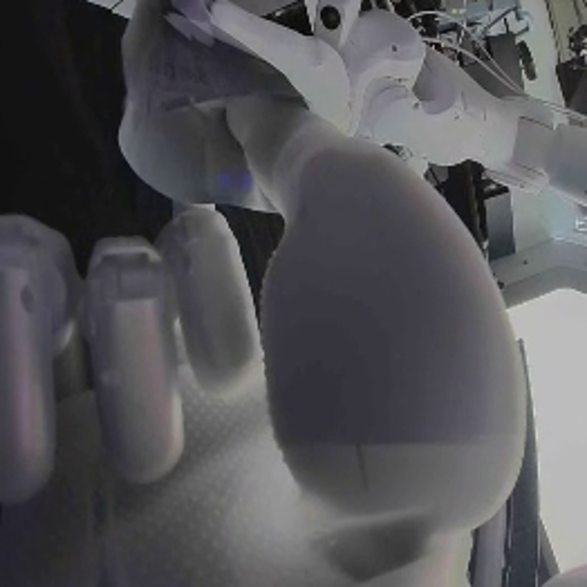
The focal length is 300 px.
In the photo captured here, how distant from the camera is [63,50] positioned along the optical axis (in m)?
0.52

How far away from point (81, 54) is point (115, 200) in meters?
0.36

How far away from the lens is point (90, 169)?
2.139 ft

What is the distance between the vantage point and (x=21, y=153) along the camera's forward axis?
0.44 meters

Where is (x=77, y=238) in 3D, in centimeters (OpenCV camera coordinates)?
(-52.5, -8.5, 61.1)

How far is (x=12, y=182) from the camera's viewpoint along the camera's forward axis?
16.69 inches

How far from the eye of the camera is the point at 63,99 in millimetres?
542

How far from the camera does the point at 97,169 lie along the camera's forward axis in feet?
2.22

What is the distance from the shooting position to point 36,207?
1.617 ft

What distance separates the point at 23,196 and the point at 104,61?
1.537ft

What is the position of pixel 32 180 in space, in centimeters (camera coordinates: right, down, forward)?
(-56.6, -16.8, 47.6)

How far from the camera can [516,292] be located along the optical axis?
220.8 centimetres

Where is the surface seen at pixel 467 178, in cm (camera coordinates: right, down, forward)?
(40.6, -19.2, 61.4)

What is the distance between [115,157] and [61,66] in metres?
0.27

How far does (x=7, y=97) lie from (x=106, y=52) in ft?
1.34

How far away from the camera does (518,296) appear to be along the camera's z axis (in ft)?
7.00
